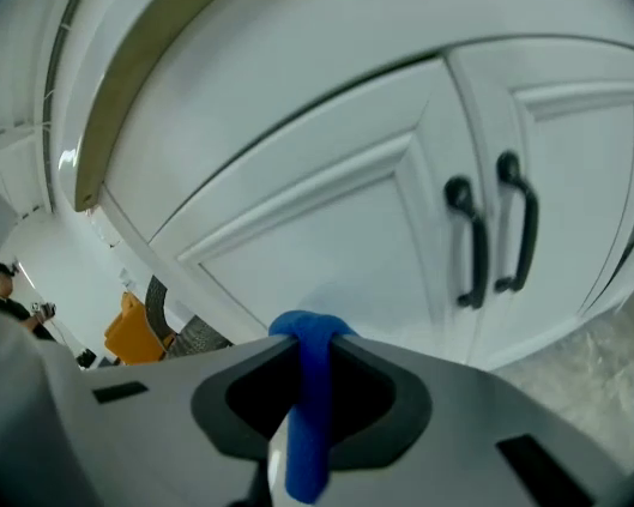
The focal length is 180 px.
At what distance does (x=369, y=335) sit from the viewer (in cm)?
20.5

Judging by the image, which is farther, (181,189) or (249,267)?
(249,267)

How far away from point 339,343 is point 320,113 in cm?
12.3

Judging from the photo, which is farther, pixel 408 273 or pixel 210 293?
pixel 210 293

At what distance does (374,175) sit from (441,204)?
0.048 metres

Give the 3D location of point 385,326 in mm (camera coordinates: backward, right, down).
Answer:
(-190, 77, 83)

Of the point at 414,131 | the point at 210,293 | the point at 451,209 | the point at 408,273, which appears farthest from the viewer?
the point at 210,293

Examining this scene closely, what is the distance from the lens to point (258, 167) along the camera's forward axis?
3.93 inches

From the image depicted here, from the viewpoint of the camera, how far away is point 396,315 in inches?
6.89

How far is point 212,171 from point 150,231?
0.116 m

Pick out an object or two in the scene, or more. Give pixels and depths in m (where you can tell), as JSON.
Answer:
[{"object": "cloth", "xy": [311, 399], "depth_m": 0.096}, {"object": "distant person", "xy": [6, 307]}]

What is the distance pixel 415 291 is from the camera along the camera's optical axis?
0.491 feet

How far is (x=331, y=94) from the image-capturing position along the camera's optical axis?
0.072 metres

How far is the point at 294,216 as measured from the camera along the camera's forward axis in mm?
120

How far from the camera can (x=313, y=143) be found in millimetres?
88

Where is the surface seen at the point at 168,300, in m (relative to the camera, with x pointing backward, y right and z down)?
(-0.759, -0.759, 0.244)

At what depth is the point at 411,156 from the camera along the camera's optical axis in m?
0.085
